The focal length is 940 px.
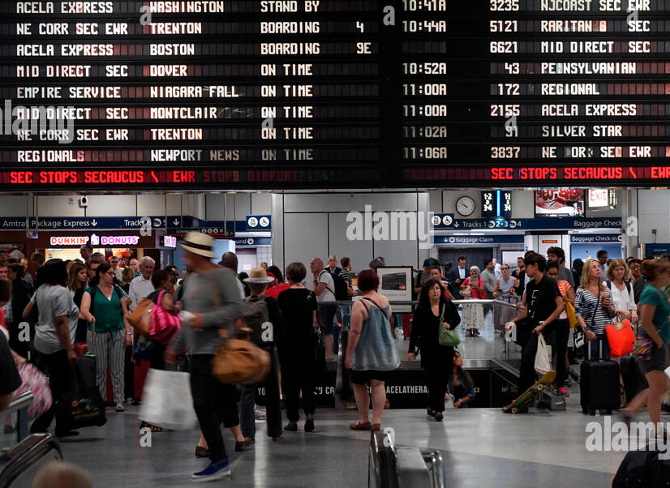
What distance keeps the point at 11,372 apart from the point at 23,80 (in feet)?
14.3

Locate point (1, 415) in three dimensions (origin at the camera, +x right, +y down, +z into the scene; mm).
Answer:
(-1700, 877, 4880)

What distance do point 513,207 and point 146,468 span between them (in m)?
27.5

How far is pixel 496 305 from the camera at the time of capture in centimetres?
1413

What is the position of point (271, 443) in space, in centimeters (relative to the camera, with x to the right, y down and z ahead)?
(-63, 199, 938)

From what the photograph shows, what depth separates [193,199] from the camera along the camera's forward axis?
30.7m

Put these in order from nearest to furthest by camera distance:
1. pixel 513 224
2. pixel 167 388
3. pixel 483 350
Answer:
pixel 167 388 → pixel 483 350 → pixel 513 224

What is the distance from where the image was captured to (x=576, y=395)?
12851mm

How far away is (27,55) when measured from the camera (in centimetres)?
856

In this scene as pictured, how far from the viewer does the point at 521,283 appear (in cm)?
1741

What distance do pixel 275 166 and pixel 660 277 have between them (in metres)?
3.71

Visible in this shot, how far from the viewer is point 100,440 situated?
9.62 meters

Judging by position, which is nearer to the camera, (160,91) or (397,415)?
(160,91)

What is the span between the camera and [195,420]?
785 centimetres

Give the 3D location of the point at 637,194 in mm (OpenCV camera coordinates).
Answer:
(9415, -1553, 28708)

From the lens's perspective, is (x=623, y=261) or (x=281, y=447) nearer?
(x=281, y=447)

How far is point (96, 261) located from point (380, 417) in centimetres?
425

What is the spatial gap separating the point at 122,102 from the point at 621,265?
22.9 feet

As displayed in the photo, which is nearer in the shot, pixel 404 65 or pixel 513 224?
pixel 404 65

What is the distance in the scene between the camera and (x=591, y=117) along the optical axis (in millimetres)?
8390

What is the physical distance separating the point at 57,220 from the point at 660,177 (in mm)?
22754

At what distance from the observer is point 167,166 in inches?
334

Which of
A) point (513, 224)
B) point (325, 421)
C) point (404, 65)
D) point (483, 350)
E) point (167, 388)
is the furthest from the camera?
point (513, 224)
